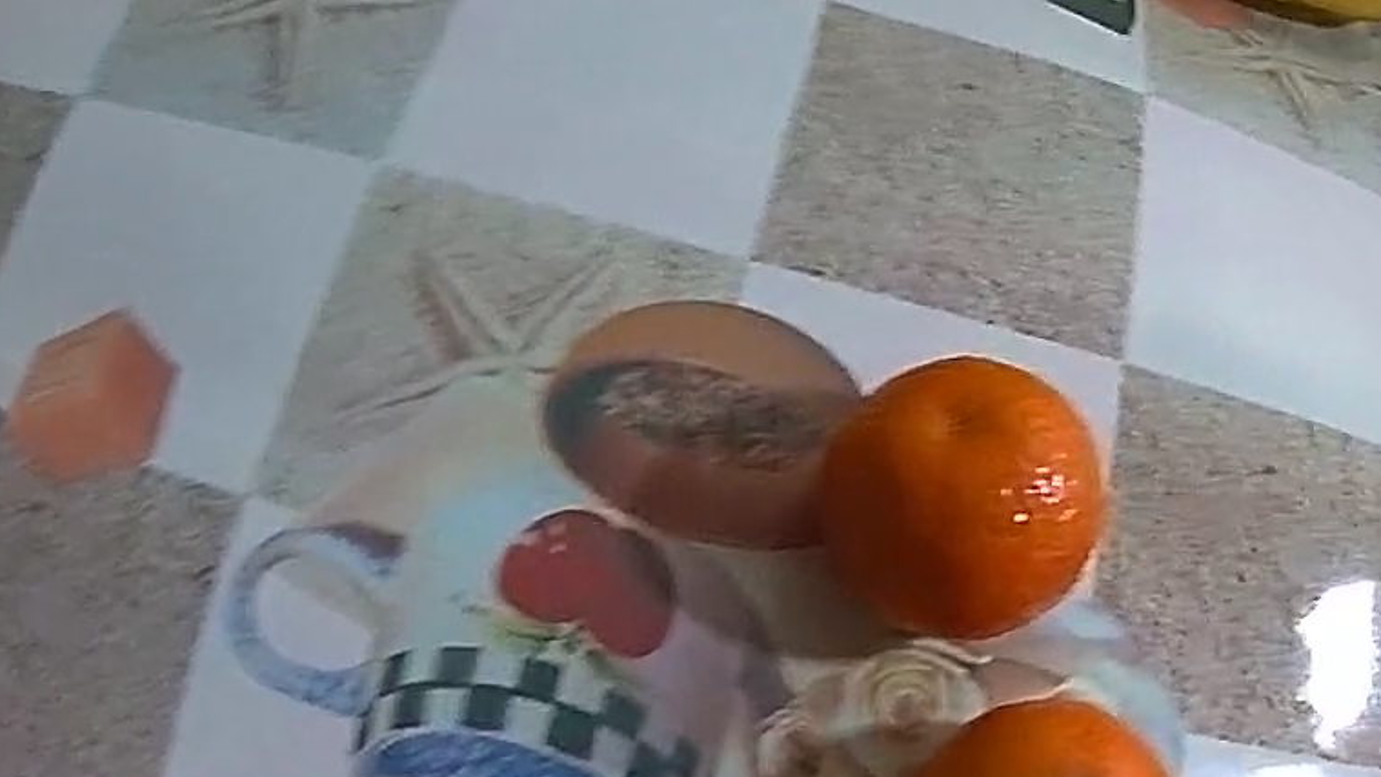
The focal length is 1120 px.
From the image, the width of the orange at (963,501) is estimated at 1.6 inches.
